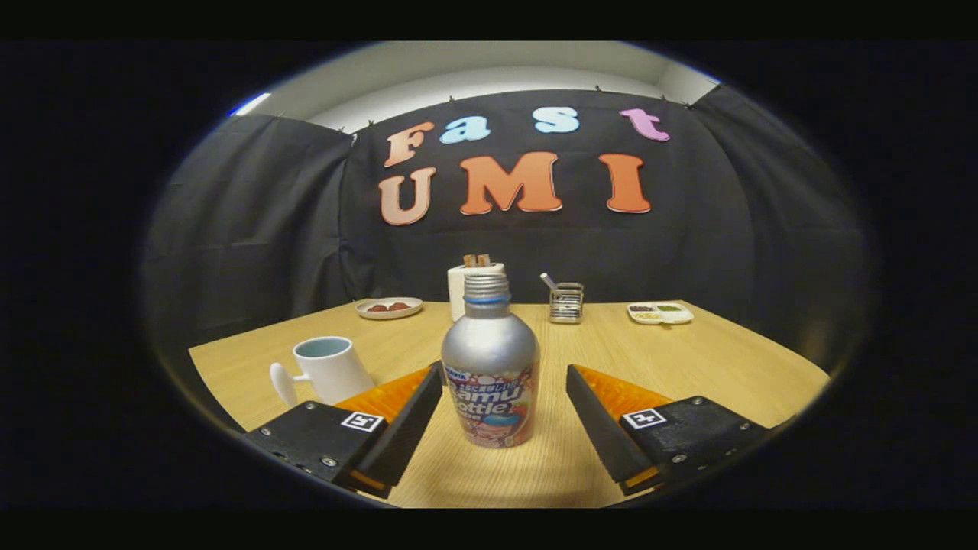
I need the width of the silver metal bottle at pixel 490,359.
Approximately 7.0 cm
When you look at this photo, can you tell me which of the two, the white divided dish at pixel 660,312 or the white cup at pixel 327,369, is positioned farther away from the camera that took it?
The white divided dish
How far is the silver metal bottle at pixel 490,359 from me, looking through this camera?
Approximately 15.7 cm
